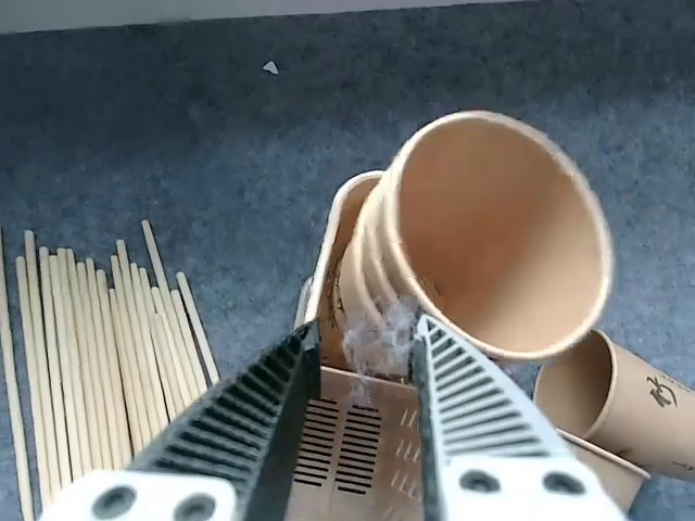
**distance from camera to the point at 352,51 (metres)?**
approximately 0.384 m

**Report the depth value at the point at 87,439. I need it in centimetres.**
approximately 29.8 cm

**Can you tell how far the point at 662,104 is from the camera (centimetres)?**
approximately 40.1 cm

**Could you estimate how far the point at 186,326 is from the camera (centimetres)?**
approximately 31.9 cm

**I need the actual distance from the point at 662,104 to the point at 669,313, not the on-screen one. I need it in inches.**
approximately 6.8 in

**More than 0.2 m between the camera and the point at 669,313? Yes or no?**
yes

